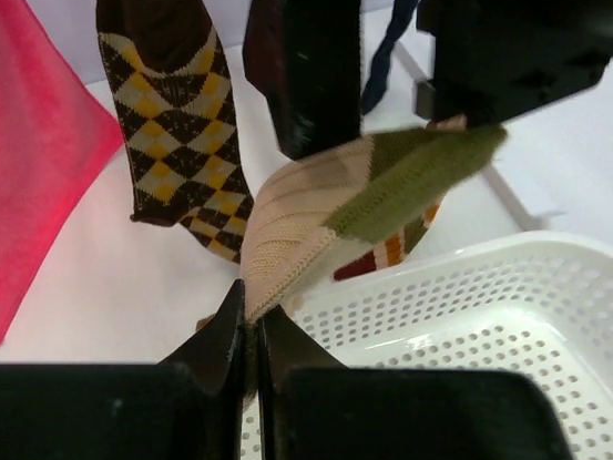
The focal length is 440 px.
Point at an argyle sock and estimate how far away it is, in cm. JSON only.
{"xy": [167, 130], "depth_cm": 27.0}
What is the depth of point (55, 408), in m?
0.03
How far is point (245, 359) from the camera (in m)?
0.09
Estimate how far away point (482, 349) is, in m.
0.35
